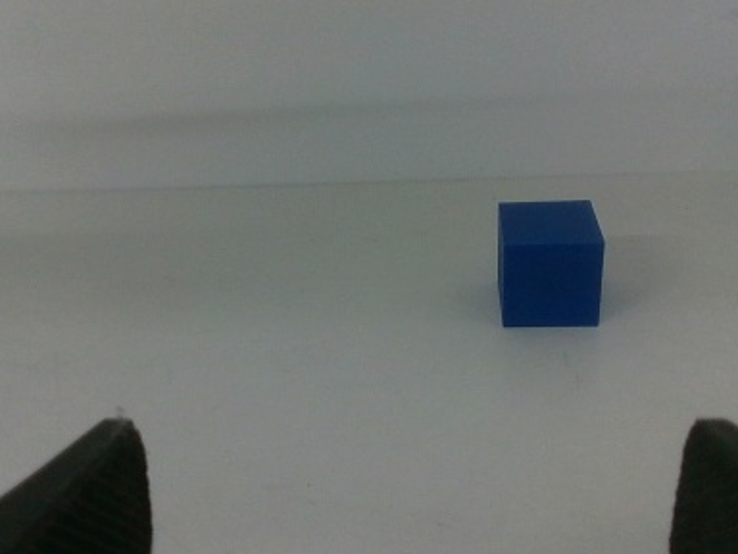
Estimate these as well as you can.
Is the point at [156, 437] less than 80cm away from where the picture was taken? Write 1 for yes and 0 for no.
1
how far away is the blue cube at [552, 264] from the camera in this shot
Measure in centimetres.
Maybe 43.6cm.
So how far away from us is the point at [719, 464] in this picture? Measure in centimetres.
I'd estimate 10.6cm.
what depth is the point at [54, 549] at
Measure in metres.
Depth: 0.088m.
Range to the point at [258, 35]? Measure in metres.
I'd say 0.591m.
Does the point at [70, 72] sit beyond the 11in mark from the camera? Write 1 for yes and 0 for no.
1
